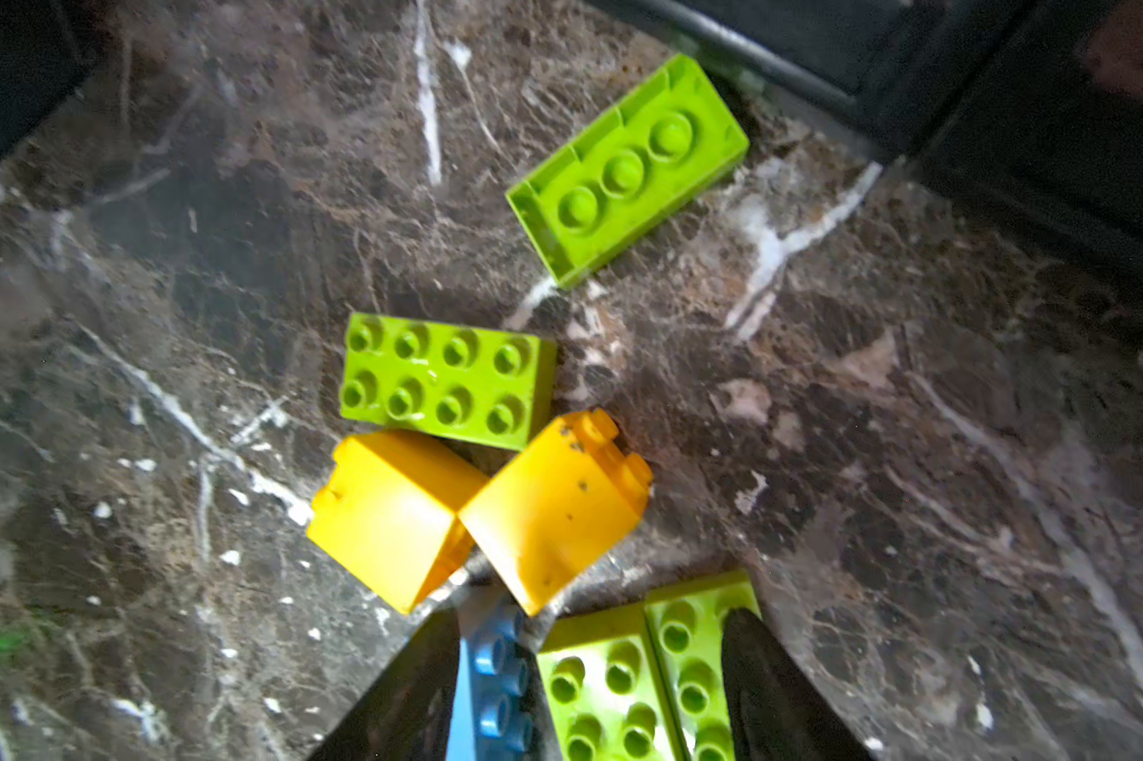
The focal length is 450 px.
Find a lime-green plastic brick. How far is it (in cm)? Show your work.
Location: (664, 142)
Edge pixels: (532, 240), (721, 99)
Apparent size = √((721 - 532)² + (240 - 99)²) = 236 px
True size ≈ 6.4 cm
Distance = focal length × true size / apparent size = 450 × 6.4 / 236 = 12.2 cm
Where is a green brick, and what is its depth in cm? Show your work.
Location: (598, 666)
Edge pixels: (550, 709), (662, 679)
Apparent size = √((662 - 550)² + (709 - 679)²) = 116 px
True size ≈ 3.2 cm
Distance = focal length × true size / apparent size = 450 × 3.2 / 116 = 12.4 cm
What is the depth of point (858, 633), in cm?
12.7
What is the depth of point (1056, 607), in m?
0.12
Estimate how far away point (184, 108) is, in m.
0.18
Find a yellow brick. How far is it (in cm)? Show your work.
Location: (562, 503)
Edge pixels: (491, 563), (620, 451)
Apparent size = √((620 - 491)² + (563 - 451)²) = 171 px
True size ≈ 4.3 cm
Distance = focal length × true size / apparent size = 450 × 4.3 / 171 = 11.3 cm
